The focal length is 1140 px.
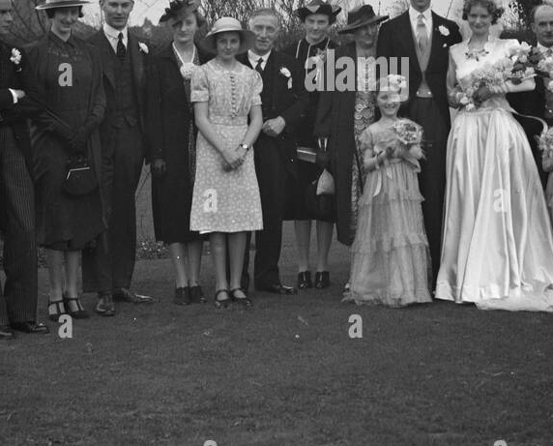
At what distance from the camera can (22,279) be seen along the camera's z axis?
830cm

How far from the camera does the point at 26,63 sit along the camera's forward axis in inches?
337

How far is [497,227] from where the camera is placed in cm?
883

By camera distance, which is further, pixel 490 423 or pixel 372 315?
pixel 372 315

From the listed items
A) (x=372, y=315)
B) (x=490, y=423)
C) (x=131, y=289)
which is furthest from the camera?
(x=131, y=289)

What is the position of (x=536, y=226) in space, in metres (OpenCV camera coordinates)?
(2.04, 0.03, 8.89)

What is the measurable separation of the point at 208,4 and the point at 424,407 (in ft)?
36.5

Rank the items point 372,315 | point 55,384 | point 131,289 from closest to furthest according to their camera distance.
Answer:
1. point 55,384
2. point 372,315
3. point 131,289

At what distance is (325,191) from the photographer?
31.5ft

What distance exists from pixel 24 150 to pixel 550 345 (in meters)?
3.92

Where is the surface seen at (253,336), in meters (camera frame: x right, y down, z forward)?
(-0.15, 0.77, 7.90)

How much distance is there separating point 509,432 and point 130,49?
5.04 m

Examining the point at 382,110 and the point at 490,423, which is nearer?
the point at 490,423

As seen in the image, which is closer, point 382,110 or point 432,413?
point 432,413

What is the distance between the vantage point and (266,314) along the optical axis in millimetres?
8661

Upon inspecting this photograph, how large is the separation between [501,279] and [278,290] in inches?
78.0

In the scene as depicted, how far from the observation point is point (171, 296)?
9805 millimetres

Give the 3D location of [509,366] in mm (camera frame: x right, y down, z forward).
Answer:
(1395, 854, 6823)

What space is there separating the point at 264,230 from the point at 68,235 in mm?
1886

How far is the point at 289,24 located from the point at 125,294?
10067 millimetres

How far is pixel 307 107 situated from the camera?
9870 mm

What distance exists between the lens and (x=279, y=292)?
970 cm

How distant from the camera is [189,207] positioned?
9230 millimetres
